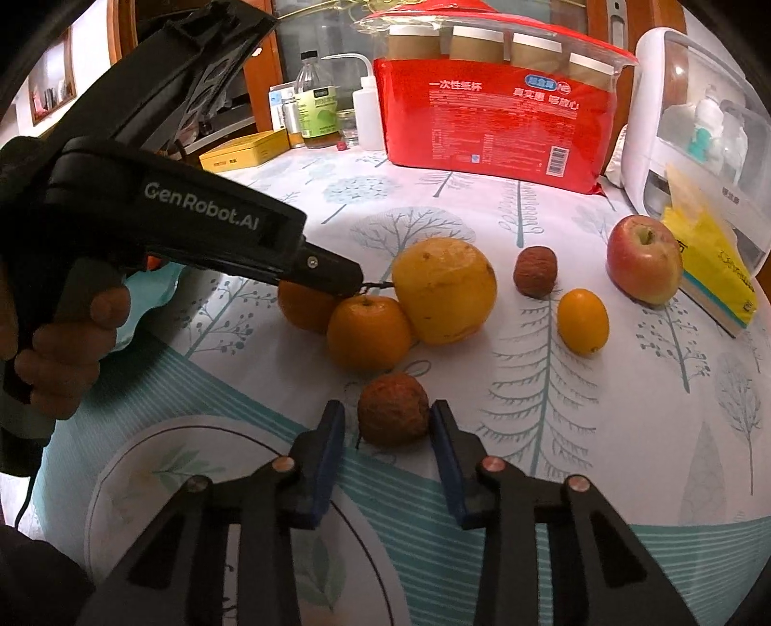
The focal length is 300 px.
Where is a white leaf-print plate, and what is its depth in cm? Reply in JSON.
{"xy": [159, 476], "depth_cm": 10.9}
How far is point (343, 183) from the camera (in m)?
0.310
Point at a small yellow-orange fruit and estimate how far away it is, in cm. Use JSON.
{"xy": [582, 319], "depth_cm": 12.8}
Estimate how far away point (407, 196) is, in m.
0.273
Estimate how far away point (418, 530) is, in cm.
9.7
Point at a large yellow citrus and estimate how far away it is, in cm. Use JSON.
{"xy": [444, 288], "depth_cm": 12.2}
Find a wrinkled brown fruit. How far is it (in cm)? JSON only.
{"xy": [393, 410], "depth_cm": 10.4}
